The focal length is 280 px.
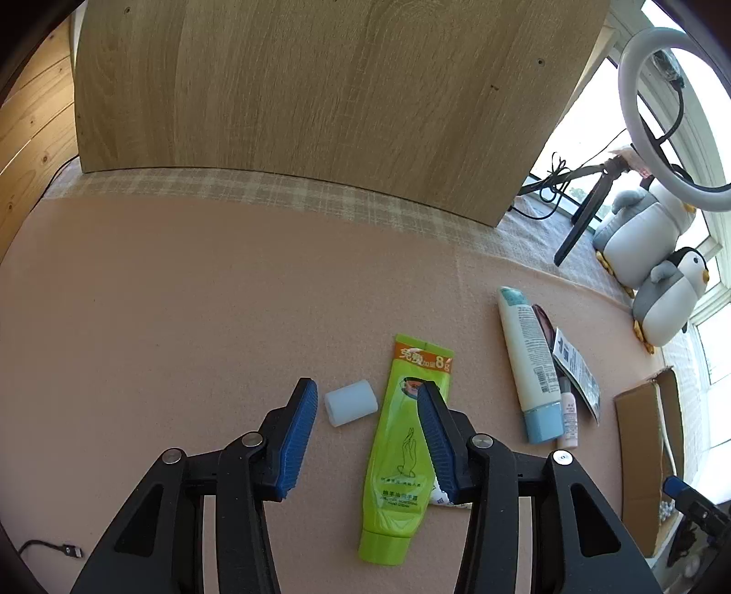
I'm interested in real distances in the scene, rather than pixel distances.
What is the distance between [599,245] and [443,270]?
419 mm

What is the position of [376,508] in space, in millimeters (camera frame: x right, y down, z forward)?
(5, 109, 129)

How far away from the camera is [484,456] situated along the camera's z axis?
0.222 ft

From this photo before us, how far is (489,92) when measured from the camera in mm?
183

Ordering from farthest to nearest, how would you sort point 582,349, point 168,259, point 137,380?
point 582,349 > point 168,259 > point 137,380

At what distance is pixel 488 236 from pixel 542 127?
5.74 inches

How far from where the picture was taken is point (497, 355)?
0.723 ft

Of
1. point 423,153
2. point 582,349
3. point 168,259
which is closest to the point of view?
point 168,259

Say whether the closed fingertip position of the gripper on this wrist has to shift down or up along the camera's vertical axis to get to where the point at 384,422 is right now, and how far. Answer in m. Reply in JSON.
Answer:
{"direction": "down", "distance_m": 0.033}

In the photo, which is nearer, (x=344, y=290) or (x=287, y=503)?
(x=287, y=503)

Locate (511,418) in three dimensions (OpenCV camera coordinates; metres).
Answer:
(0.118, 0.087, 0.196)

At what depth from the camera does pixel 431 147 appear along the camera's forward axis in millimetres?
234

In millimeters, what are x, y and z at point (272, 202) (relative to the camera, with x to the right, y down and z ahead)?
(-86, -100, 234)

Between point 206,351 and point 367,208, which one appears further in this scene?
point 367,208

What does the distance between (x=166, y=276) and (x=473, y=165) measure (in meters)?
0.298

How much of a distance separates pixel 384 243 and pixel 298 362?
12.8cm

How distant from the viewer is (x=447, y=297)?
234 millimetres

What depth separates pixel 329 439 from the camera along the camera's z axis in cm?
15.8

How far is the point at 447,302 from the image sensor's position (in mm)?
231

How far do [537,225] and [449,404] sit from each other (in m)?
0.325

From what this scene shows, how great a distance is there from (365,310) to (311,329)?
1.68 inches

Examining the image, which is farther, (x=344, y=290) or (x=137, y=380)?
(x=344, y=290)

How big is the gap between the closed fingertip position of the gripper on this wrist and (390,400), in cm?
4.8

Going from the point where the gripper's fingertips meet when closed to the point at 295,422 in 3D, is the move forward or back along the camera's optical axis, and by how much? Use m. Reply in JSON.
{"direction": "back", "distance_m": 0.044}

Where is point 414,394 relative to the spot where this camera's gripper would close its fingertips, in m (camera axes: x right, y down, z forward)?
(0.031, 0.019, 0.044)

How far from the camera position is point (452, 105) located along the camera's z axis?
0.198m

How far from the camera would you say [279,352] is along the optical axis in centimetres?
17.5
